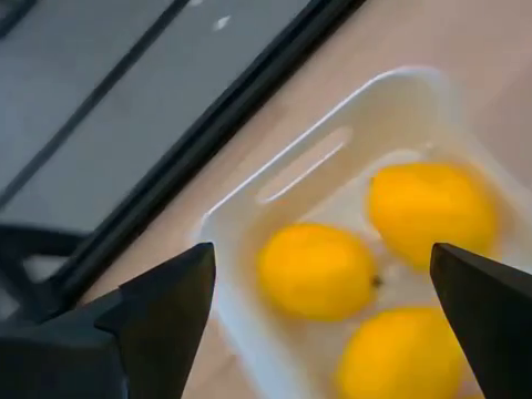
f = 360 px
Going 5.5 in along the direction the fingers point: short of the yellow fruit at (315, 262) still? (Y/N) N
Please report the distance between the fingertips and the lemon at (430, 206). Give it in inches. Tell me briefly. 3.1 in, roughly.
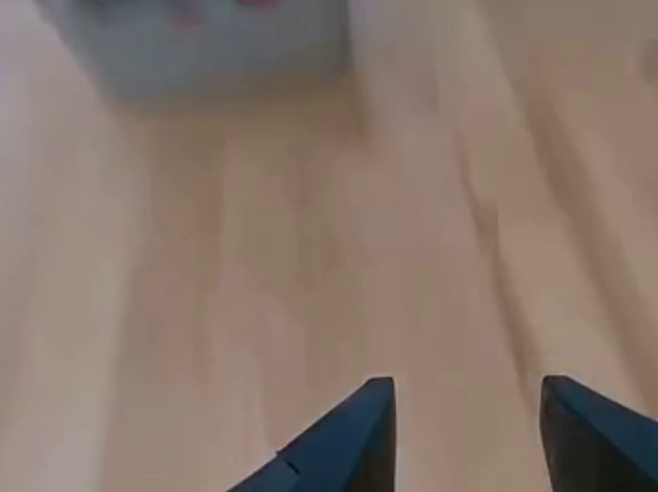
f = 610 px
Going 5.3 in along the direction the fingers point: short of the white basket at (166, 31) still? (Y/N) Y
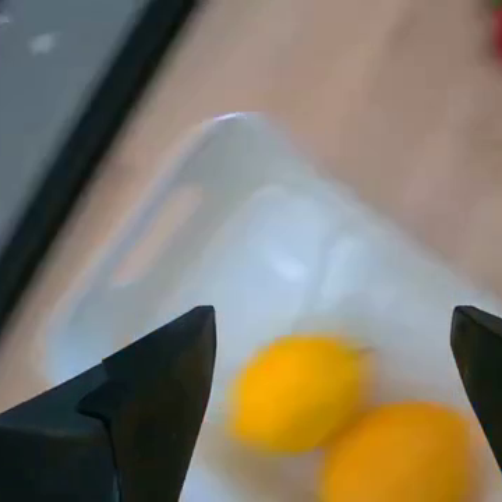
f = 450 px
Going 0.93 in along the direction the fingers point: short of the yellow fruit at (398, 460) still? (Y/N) Y
